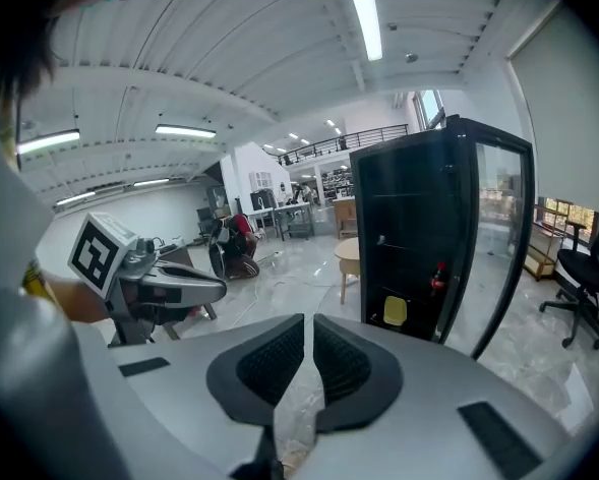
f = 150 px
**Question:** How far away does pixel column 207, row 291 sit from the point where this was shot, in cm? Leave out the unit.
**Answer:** 17.7

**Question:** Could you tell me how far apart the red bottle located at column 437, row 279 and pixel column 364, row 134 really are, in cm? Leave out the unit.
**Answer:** 675.0

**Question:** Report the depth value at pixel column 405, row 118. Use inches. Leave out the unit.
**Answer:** 162.5

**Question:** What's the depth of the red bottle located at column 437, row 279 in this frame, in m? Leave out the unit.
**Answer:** 0.436

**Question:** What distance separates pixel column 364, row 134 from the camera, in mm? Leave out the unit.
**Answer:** 5162

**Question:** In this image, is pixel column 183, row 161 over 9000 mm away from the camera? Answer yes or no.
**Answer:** no

